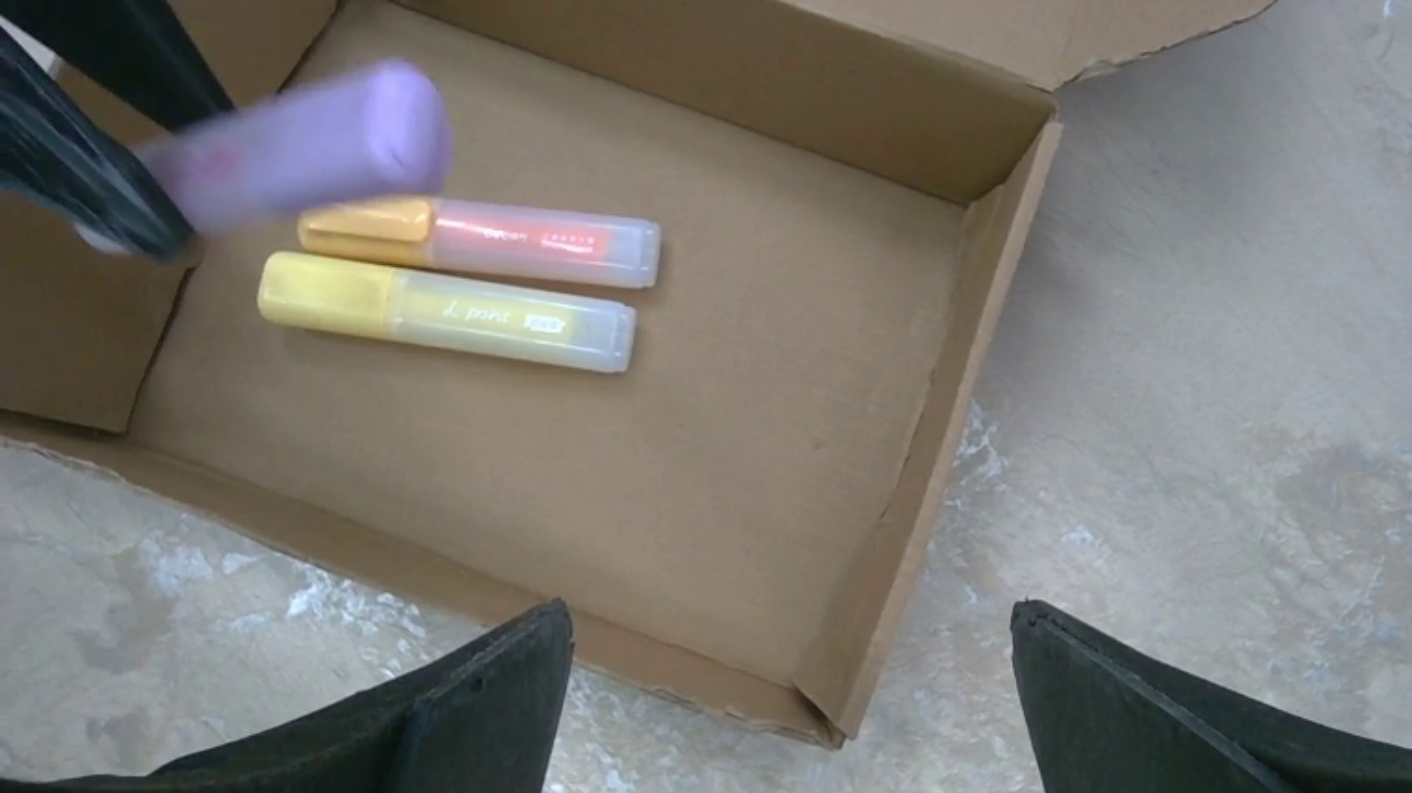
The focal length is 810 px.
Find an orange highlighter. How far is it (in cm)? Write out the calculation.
Position in the image: (435, 233)
Edges: (300, 219), (659, 256)
Size in the image = sqrt((659 - 300)^2 + (256 - 219)^2) = 361 px
Actual size: about 11.6 cm
Distance from the camera = focal length * actual size / size in the image = 810 * 11.6 / 361 = 26.0 cm
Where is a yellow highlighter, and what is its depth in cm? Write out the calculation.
Position in the image: (337, 296)
Edges: (261, 284), (630, 341)
Size in the image = sqrt((630 - 261)^2 + (341 - 284)^2) = 373 px
Actual size: about 11.6 cm
Distance from the camera = focal length * actual size / size in the image = 810 * 11.6 / 373 = 25.2 cm
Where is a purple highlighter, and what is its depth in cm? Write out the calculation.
Position in the image: (346, 140)
Edges: (284, 93), (306, 208)
Size in the image = sqrt((306 - 284)^2 + (208 - 93)^2) = 117 px
Actual size: about 2.3 cm
Distance from the camera = focal length * actual size / size in the image = 810 * 2.3 / 117 = 15.9 cm
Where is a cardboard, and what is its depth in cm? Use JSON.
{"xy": [697, 493], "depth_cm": 26.7}
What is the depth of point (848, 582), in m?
0.263
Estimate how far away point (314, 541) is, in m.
0.218
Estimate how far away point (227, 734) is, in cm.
25.0
